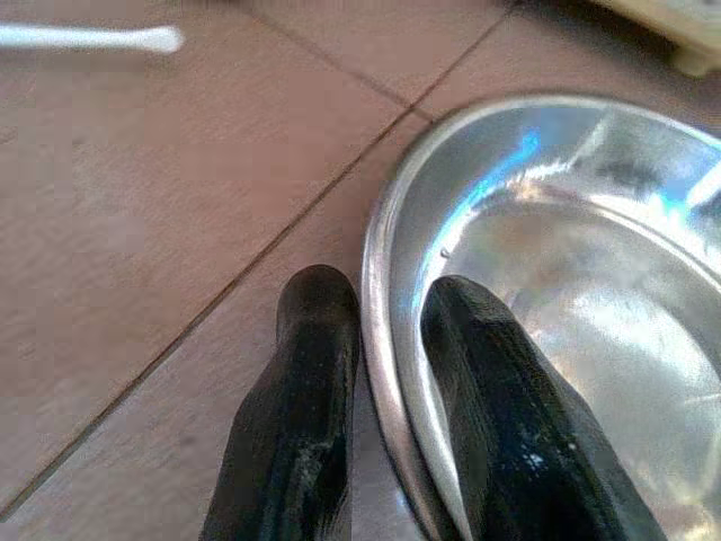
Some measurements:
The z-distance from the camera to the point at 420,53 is 7.3 inches.
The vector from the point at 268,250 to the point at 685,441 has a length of 5.0 inches.
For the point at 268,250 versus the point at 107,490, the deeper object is the point at 268,250.
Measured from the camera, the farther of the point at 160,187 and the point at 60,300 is the point at 160,187.
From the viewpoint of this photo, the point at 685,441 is 5.0 inches away.
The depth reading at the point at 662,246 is 6.4 inches.
